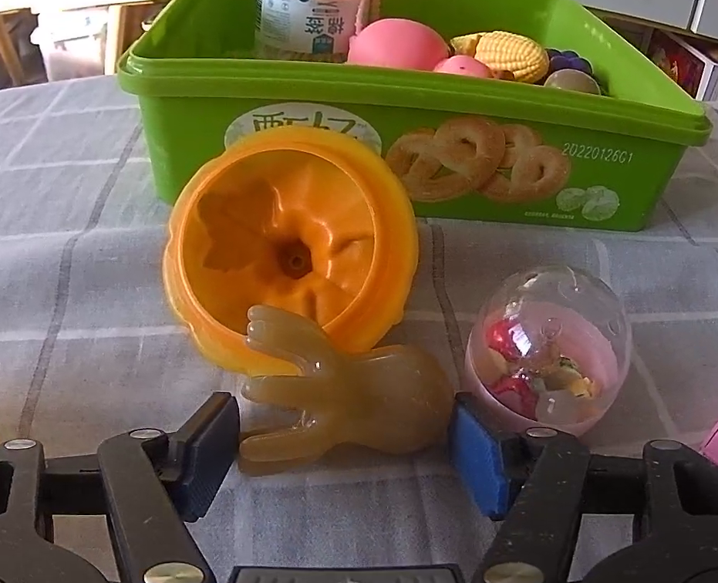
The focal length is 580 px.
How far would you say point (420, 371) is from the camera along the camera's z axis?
14.6cm

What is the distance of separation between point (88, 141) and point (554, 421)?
0.26 m

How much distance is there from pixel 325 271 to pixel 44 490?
0.409 feet

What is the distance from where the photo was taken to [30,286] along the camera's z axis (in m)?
0.20

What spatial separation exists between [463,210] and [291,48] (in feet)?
0.48

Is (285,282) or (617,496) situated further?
(285,282)

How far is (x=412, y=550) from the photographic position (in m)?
0.14

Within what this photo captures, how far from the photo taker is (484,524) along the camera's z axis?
149mm

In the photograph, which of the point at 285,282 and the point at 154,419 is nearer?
the point at 154,419

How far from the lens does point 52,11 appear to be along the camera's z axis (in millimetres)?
957

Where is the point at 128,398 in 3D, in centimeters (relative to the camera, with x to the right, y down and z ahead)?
(-7.2, 3.4, 16.9)

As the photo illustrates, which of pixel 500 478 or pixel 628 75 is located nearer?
pixel 500 478

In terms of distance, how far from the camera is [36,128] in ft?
0.94

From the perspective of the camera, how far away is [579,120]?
205 millimetres

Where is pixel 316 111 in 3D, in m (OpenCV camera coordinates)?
(-0.016, -0.067, 0.206)

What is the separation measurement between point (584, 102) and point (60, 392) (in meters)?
0.22

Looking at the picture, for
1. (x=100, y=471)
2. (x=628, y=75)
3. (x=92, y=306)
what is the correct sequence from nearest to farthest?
(x=100, y=471), (x=92, y=306), (x=628, y=75)

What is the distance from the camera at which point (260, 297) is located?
7.45 inches

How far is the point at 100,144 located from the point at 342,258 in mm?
169

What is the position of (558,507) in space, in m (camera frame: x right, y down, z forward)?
(0.030, 0.032, 0.078)

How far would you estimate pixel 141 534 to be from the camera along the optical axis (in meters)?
0.07

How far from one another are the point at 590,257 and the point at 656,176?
5.3cm

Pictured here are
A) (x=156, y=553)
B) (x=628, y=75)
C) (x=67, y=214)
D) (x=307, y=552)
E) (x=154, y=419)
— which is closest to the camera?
(x=156, y=553)
